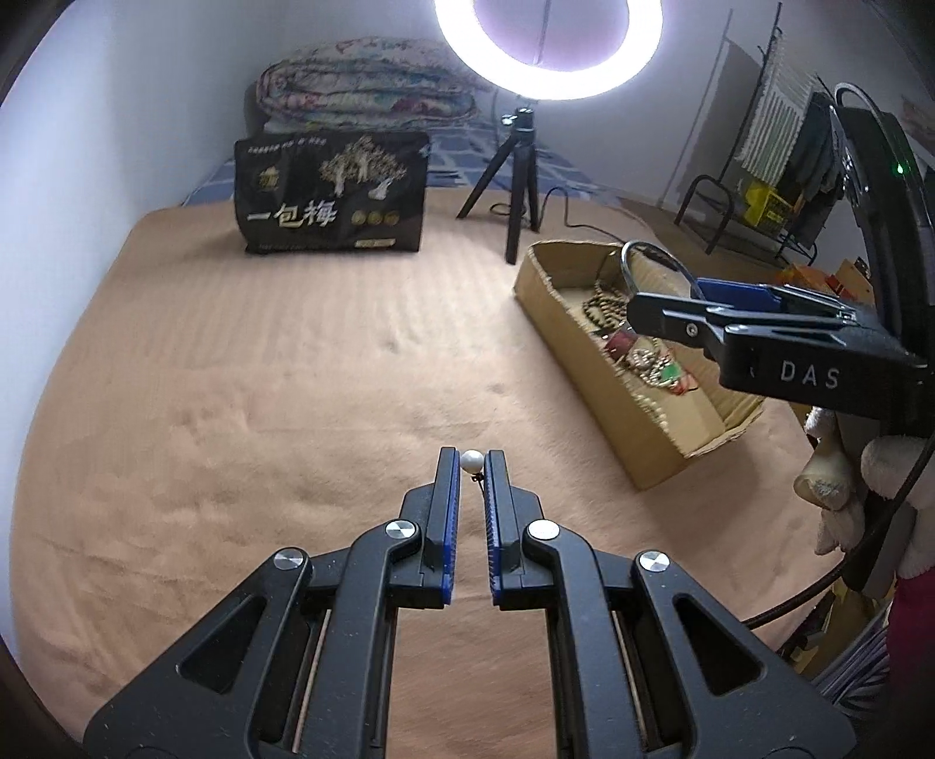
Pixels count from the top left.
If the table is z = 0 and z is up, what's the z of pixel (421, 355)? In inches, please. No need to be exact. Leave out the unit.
0
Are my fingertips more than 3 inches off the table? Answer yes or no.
Yes.
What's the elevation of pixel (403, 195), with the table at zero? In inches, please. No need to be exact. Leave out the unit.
3
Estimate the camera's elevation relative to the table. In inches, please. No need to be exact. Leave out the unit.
9
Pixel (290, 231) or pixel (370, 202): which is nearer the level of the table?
pixel (290, 231)
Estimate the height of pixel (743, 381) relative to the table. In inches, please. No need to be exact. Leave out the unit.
7
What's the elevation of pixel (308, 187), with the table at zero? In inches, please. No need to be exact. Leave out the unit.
3
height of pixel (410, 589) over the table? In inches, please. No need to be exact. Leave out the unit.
6
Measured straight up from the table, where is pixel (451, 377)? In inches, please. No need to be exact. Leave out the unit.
0
